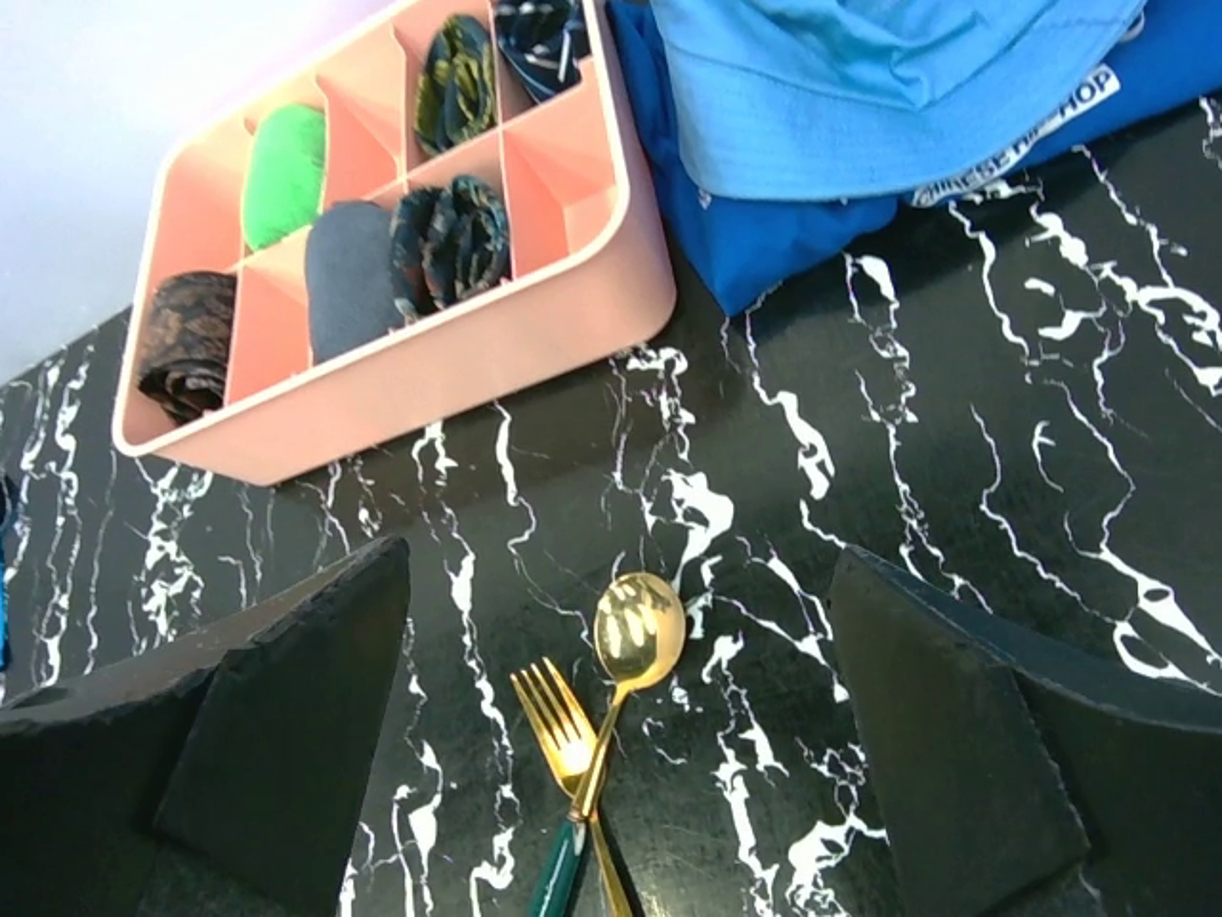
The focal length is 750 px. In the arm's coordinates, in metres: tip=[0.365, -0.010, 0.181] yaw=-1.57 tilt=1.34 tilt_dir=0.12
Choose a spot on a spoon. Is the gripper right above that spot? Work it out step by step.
Spoon: pixel (638, 621)
Spot straight below the gripper: (800, 684)
Gap right in the picture ≈ -0.054 m
Gap up in the picture ≈ 0.024 m
Picture right, in the arm's axes = (cos(yaw), sin(yaw)) = (cos(-1.57), sin(-1.57)) = (0.001, -1.000)
Picture up, in the arm's axes = (-sin(yaw), cos(yaw)) = (1.000, 0.001)
Move = gap right × picture right + gap up × picture up = -0.054 × (0.001, -1.000) + 0.024 × (1.000, 0.001) = (0.024, 0.054) m
Target = tip + move = (0.365, -0.010) + (0.024, 0.054) = (0.389, 0.044) m
Length of the move = √(0.024² + 0.054²) = 0.059 m
Lined up (within 0.02 m)? 0.059 ≥ 0.02, so no
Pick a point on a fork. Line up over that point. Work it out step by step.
Fork: pixel (562, 726)
Spot straight below the gripper: (800, 684)
Gap right in the picture ≈ -0.102 m
Gap up in the picture ≈ -0.011 m
Picture right, in the arm's axes = (cos(yaw), sin(yaw)) = (cos(-1.57), sin(-1.57)) = (0.001, -1.000)
Picture up, in the arm's axes = (-sin(yaw), cos(yaw)) = (1.000, 0.001)
Move = gap right × picture right + gap up × picture up = -0.102 × (0.001, -1.000) + (-0.011) × (1.000, 0.001) = (-0.011, 0.102) m
Target = tip + move = (0.365, -0.010) + (-0.011, 0.102) = (0.354, 0.092) m
Length of the move = √((-0.011)² + 0.102²) = 0.103 m
Lined up already (within 0.02 m)? 0.103 ≥ 0.02, so no
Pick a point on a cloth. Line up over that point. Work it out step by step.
Cloth: pixel (455, 94)
Spot straight below the gripper: (800, 684)
Gap right in the picture ≈ -0.145 m
Gap up in the picture ≈ 0.324 m
Picture right, in the arm's axes = (cos(yaw), sin(yaw)) = (cos(-1.57), sin(-1.57)) = (0.001, -1.000)
Picture up, in the arm's axes = (-sin(yaw), cos(yaw)) = (1.000, 0.001)
Move = gap right × picture right + gap up × picture up = -0.145 × (0.001, -1.000) + 0.324 × (1.000, 0.001) = (0.324, 0.145) m
Target = tip + move = (0.365, -0.010) + (0.324, 0.145) = (0.689, 0.135) m
Length of the move = √(0.324² + 0.145²) = 0.355 m
Lined up already (within 0.02 m)? 0.355 ≥ 0.02, so no
